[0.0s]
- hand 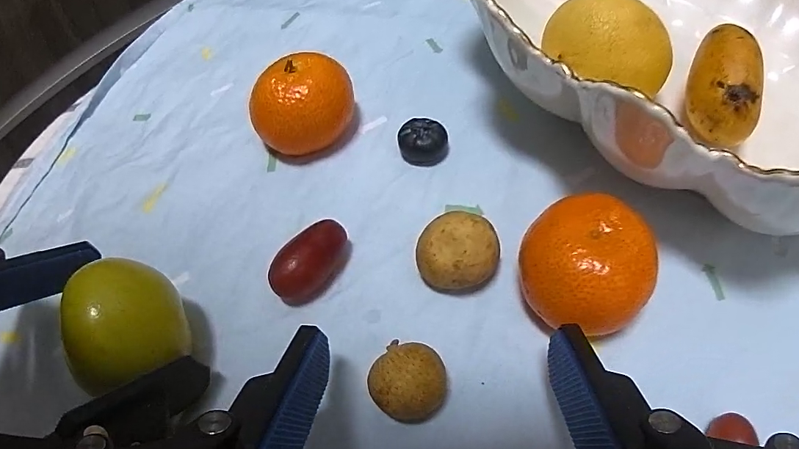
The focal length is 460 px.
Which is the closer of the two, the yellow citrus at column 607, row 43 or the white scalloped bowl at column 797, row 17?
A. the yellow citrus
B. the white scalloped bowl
A
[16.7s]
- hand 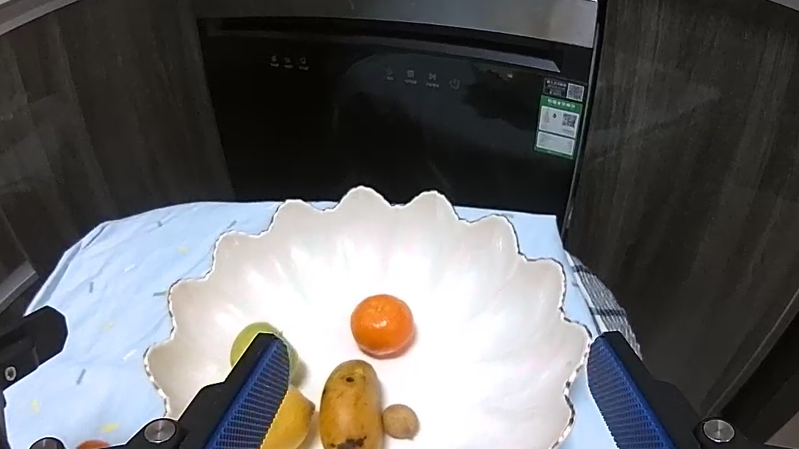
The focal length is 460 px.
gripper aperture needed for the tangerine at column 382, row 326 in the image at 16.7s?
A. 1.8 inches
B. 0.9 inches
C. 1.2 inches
A
